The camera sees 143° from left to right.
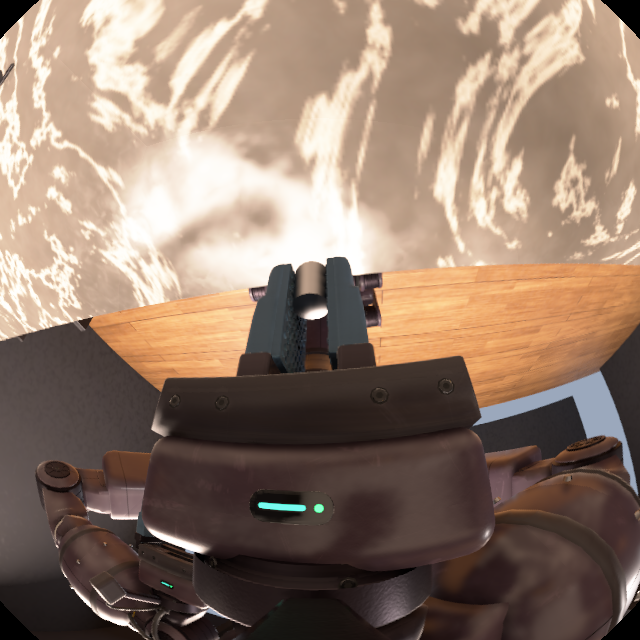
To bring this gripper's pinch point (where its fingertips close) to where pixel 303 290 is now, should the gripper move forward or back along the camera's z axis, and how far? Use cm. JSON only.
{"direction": "back", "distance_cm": 2.6}

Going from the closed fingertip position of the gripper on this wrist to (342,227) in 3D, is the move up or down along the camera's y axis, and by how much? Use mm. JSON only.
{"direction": "up", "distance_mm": 83}

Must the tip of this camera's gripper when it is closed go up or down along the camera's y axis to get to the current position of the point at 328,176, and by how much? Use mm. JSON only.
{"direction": "up", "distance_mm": 121}

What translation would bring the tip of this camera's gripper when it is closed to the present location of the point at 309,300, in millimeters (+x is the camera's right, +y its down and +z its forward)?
(-2, 8, -25)

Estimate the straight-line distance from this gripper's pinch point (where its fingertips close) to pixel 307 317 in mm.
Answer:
22

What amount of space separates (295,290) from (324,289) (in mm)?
12

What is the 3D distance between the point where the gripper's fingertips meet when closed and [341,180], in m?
0.15

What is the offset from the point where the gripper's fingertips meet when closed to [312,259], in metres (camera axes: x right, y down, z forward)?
(-0.006, -0.055, 0.162)

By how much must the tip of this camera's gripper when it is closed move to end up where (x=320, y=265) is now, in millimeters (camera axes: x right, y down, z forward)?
(2, -10, -14)

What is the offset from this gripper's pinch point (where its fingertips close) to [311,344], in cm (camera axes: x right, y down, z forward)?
(-2.4, 9.0, 64.9)

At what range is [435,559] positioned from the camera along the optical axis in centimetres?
3.4

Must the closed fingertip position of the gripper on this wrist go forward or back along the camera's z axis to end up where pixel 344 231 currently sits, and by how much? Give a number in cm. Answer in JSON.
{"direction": "forward", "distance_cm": 13.4}

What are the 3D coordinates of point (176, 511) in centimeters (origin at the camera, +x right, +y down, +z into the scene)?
(-3.7, 4.9, 4.5)

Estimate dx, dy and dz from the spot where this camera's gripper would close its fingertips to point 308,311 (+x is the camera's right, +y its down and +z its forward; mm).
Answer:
(-3, 12, -20)

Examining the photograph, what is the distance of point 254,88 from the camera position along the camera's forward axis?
150 mm

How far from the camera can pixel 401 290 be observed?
1.65m

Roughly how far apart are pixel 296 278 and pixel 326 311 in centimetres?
2.1

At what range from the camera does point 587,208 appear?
7.58 inches

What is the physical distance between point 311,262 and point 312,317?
26 millimetres

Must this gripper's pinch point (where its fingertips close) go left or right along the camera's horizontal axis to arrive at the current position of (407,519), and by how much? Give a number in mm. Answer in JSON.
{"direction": "right", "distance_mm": 20}
